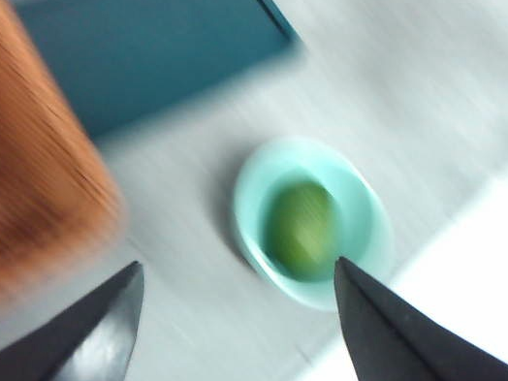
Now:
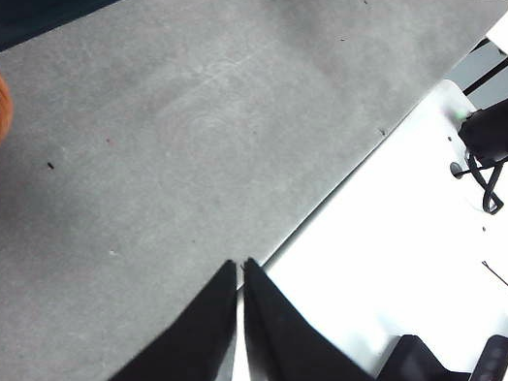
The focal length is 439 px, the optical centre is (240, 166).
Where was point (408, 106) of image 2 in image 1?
[479, 192]
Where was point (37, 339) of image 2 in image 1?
out of view
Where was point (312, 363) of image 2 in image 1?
on the gripper
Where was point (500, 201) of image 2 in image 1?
out of view
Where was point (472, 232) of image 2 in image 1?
out of view
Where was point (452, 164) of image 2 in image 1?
out of view
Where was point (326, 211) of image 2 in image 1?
hidden
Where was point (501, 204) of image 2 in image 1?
out of view
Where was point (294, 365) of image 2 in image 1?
on the gripper
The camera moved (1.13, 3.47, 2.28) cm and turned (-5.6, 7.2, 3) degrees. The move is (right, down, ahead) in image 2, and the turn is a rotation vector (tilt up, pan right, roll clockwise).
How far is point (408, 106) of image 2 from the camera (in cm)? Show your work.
Same point in image 1: (479, 192)
Lens distortion: small
Without the rotation = (479, 192) rotated by (5.6, -7.2, -3) degrees = (412, 138)
Shift in y = 138 - 106 = 32 px
Pixels from centre = 138 - 166 = -28 px
Depth = (focal length × move down - pixels from centre × move ahead) / shift = (439 × 3.47 - (-28) × 2.28) / 32 = (1523.33 - (-63.84)) / 32 = 1587.17 / 32 = 49.6 cm
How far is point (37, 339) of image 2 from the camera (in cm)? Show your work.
Same point in image 1: out of view, so can't triangulate
Depth ≈ 26.6 cm
